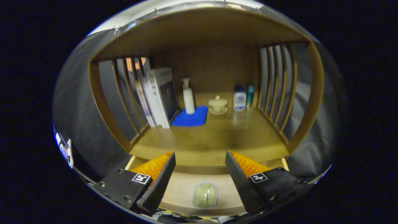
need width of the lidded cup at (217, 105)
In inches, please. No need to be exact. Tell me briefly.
Somewhere near 3 inches.
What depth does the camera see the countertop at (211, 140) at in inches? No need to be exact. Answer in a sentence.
It's roughly 13 inches from the lens.
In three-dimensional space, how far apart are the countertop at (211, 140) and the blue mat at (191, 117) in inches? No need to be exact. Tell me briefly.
7 inches or so.
